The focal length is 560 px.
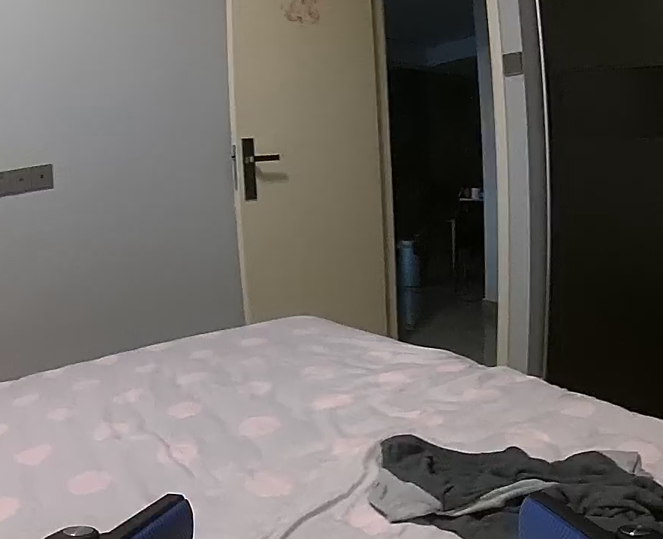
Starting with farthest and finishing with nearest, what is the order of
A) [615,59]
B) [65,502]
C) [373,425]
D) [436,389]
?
1. [615,59]
2. [436,389]
3. [373,425]
4. [65,502]

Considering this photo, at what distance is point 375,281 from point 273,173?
74.6cm

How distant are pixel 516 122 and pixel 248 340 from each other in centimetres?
130.2

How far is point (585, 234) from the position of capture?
1865 mm

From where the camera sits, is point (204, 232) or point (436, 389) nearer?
point (436, 389)

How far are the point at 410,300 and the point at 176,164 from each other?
2.331 metres

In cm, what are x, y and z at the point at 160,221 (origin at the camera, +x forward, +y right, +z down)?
(217.1, -68.1, -20.7)

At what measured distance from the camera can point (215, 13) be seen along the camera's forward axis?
2.180 m

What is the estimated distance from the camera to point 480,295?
3.935 metres

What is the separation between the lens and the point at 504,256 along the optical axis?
2111 mm

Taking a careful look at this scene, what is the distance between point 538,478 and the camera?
59.0 centimetres

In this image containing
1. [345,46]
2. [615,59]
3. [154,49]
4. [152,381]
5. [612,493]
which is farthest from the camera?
[345,46]

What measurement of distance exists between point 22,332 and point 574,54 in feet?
7.413

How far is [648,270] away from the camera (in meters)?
1.657

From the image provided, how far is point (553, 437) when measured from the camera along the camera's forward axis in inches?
30.58

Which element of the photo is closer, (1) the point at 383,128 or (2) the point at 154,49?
(2) the point at 154,49

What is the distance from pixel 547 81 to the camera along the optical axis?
191.1 centimetres

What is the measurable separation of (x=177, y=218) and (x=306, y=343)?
3.556 feet

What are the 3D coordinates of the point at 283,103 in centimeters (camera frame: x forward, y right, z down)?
(236.1, -21.0, -72.6)

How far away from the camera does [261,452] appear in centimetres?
79.2

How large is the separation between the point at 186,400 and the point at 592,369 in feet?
4.962

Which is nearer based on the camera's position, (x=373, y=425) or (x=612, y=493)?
(x=612, y=493)

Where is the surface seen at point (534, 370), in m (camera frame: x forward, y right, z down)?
(2.093, 0.807, 0.385)
